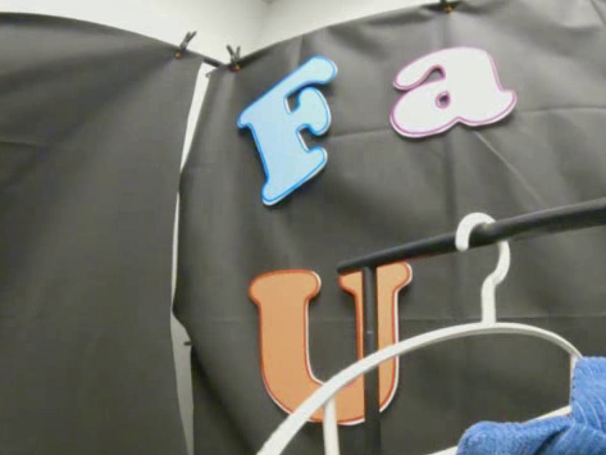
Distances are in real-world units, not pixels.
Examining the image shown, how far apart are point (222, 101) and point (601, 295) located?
0.884m

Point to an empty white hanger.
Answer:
(405, 349)

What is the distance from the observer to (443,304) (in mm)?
514

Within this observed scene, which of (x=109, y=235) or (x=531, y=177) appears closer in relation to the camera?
(x=531, y=177)

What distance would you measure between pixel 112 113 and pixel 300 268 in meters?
0.562

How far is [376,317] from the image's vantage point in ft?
1.308

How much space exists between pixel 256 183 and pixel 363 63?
0.340 meters

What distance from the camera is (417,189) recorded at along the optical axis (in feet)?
2.021

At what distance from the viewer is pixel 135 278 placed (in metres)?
0.718

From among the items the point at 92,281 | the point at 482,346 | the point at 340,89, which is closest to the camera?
the point at 482,346

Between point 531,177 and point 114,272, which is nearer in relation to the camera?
point 531,177

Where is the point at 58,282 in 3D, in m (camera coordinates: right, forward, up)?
(-0.436, 0.627, -0.073)

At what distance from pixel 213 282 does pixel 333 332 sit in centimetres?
27.1

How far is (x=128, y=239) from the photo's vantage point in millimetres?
735

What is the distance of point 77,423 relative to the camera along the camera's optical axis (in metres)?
0.551

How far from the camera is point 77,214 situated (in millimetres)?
685

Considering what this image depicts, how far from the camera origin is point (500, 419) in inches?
16.92

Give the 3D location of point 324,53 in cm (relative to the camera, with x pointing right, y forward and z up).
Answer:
(2.1, 82.9, 43.7)
